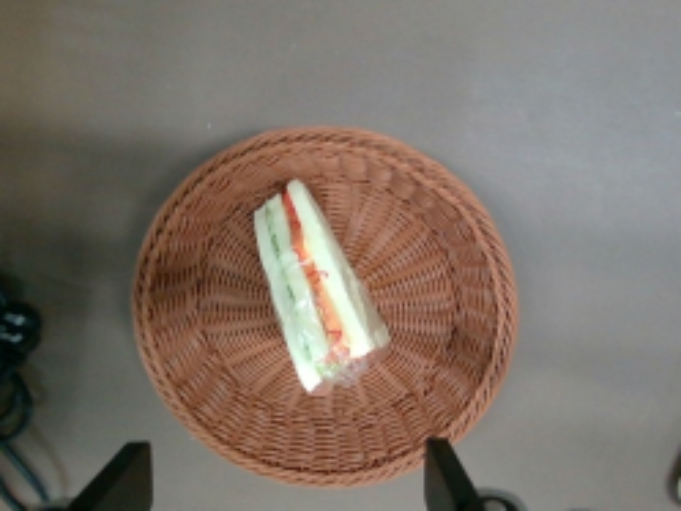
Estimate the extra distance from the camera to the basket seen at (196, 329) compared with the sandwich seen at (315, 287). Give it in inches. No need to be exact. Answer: 4 inches.
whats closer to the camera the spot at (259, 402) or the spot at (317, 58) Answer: The spot at (317, 58).
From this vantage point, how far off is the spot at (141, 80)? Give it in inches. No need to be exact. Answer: 15 inches.
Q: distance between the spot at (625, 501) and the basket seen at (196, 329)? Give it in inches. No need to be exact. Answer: 17 inches.
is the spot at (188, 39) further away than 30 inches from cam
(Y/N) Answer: N.
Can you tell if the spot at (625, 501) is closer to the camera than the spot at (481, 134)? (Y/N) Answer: N.
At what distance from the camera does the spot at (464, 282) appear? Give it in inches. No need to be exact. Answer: 15 inches.
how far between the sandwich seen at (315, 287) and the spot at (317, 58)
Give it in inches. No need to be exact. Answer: 7 inches.
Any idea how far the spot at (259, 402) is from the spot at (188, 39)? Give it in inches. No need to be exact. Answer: 12 inches.
